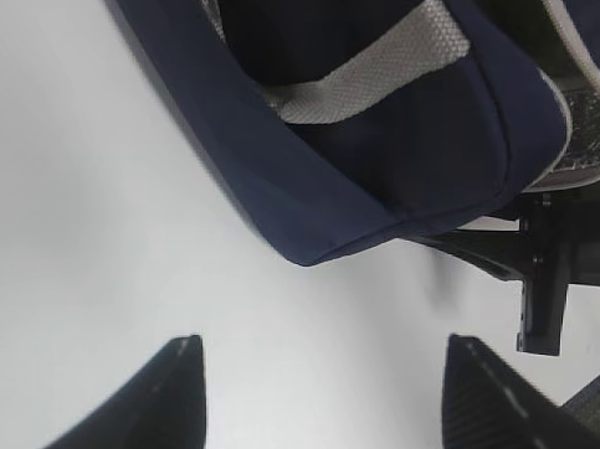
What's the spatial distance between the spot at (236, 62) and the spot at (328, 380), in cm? 22.9 centimeters
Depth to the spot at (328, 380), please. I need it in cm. 40.1 centimeters
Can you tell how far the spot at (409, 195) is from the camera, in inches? 9.1 inches
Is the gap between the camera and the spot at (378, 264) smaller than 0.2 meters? no
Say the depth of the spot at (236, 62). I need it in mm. 254 millimeters
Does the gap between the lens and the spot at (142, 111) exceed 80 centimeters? no
